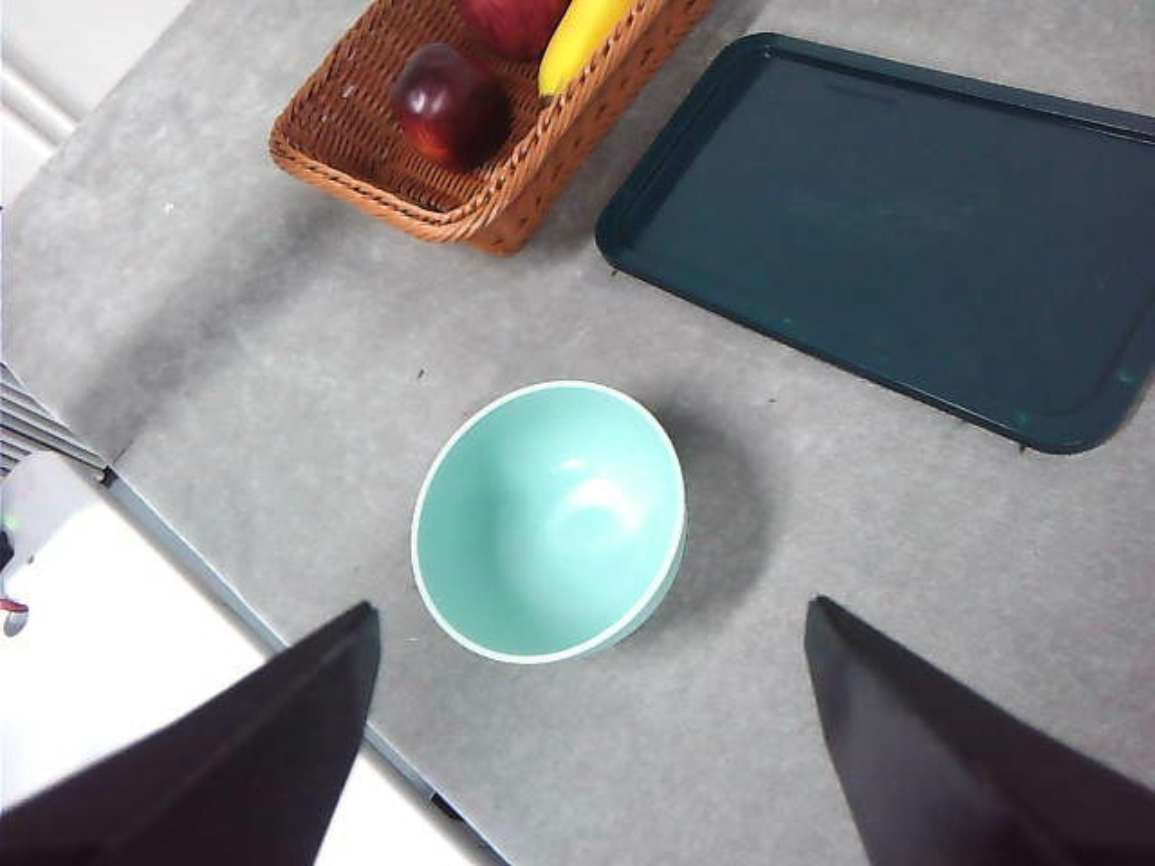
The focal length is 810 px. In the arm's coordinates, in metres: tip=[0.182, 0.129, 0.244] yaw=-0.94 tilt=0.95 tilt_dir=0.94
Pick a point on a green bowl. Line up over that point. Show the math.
Green bowl: at (551, 520)
Going straight down, the gripper lands at: (815, 788)
Offset right in the picture ≈ -0.106 m
Offset up in the picture ≈ 0.117 m
Picture right, in the arm's axes = (cos(yaw), sin(yaw)) = (cos(-0.94), sin(-0.94)) = (0.590, -0.808)
Picture up, in the arm's axes = (-sin(yaw), cos(yaw)) = (0.808, 0.590)
Move = offset right * picture right + offset up * picture up = -0.106 * (0.590, -0.808) + 0.117 * (0.808, 0.590) = (0.032, 0.155) m
Goal = tip + move = (0.182, 0.129) + (0.032, 0.155) = (0.214, 0.284) m
Length of the move = sqrt(0.032^2 + 0.155^2) = 0.158 m
Already lined up (within 0.02 m)? 0.158 >= 0.02, so no
